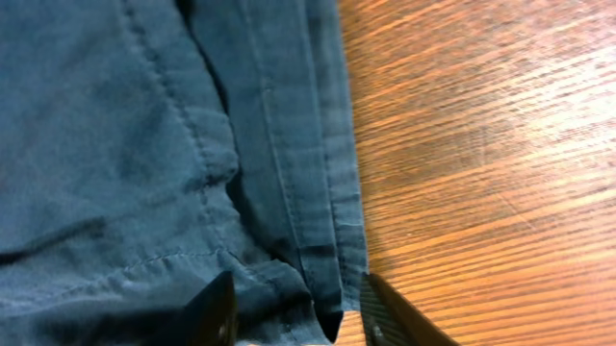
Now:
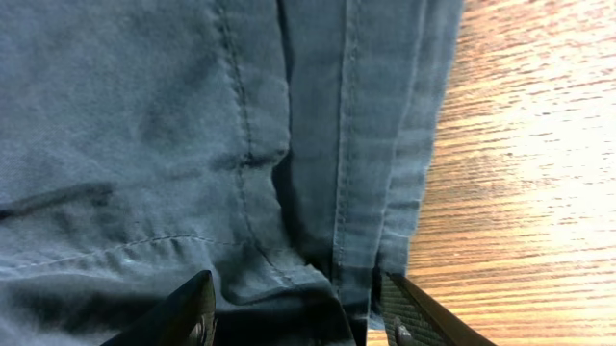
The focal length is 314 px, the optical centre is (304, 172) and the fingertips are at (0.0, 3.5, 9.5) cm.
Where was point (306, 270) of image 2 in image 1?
[274, 264]
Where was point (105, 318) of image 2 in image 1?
[113, 336]
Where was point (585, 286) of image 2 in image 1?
[527, 246]
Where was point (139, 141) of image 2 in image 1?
[118, 179]
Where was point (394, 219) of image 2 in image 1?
[342, 212]
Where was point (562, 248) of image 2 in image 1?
[496, 215]
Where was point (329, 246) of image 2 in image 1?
[292, 243]
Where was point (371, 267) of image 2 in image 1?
[335, 256]
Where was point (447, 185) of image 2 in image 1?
[381, 176]
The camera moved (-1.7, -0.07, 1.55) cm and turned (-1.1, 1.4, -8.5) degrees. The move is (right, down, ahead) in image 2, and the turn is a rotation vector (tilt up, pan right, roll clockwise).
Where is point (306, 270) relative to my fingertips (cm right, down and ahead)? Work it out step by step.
Match in image 1: (274, 264)
Lens distortion: small
Corrected for the turn = (274, 264) rotated by (1.1, -1.4, 8.5) degrees = (254, 252)
Disparity in x = 254 - 306 = -52 px
Pixels from centre = 254 - 304 = -50 px
Depth = (focal length · move right - pixels from centre · move ahead) / disparity = (314 · (-1.7) - (-50) · 1.55) / (-52) = (-533.8 - (-77.5)) / (-52) = -456.3 / (-52) = 8.8 cm
Right of the camera = (x - centre x) · depth / focal length = (306 - 304) · 8.8 / 314 = 0.1 cm
Down from the camera = (y - centre y) · depth / focal length = (270 - 172) · 8.8 / 314 = 2.7 cm
From the fingertips = (right, down, depth) - fingertips = (0.1, 2.7, 8.8) - (0.0, 3.5, 9.5) = (0.1, -0.8, -0.7) cm
If I closed now, would that point be between the fingertips? yes
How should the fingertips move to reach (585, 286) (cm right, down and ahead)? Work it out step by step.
Match in image 1: (527, 246)
Lens distortion: small
Corrected for the turn = (527, 246) rotated by (1.1, -1.4, 8.5) degrees = (502, 269)
Disparity in x = 502 - 585 = -83 px
Pixels from centre = 502 - 304 = 198 px
Depth = (focal length · move right - pixels from centre · move ahead) / disparity = (314 · (-1.7) - 198 · 1.55) / (-83) = (-533.8 - 306.9) / (-83) = -840.7 / (-83) = 10.1 cm
Right of the camera ≈ 9.2 cm
Down from the camera ≈ 3.7 cm
From the fingertips = (right, down, depth) - fingertips = (9.2, 3.7, 10.1) - (0.0, 3.5, 9.5) = (9.2, 0.2, 0.6) cm
If I closed now, would that point be between the fingertips? no
